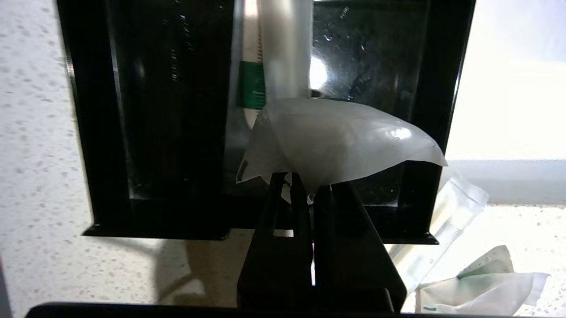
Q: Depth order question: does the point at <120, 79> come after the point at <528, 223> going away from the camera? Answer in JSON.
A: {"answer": false}
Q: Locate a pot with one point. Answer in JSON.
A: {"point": null}
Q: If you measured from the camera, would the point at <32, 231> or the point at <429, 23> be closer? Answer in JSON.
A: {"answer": "point at <429, 23>"}
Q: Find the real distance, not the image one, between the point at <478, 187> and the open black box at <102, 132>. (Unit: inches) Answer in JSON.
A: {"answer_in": 10.2}
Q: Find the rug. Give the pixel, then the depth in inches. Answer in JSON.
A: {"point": null, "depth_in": null}
